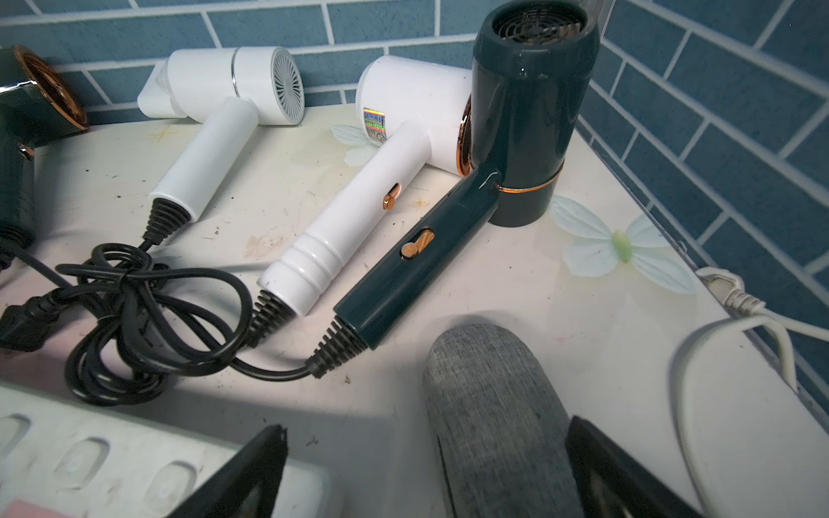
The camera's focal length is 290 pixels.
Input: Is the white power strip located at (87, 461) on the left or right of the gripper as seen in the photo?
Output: Going by the photo, left.
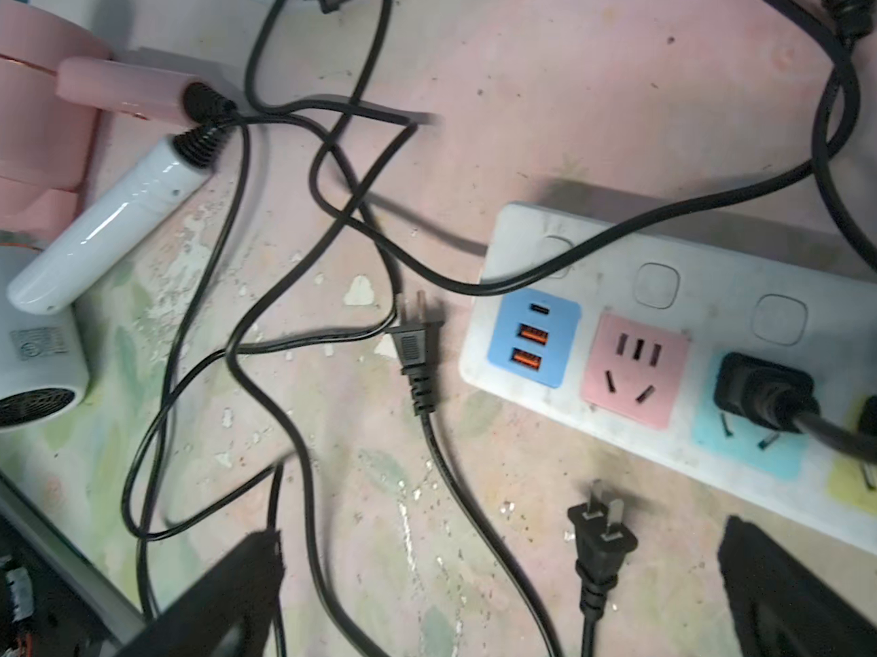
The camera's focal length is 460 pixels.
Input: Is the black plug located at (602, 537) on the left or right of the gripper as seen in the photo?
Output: Going by the photo, right.
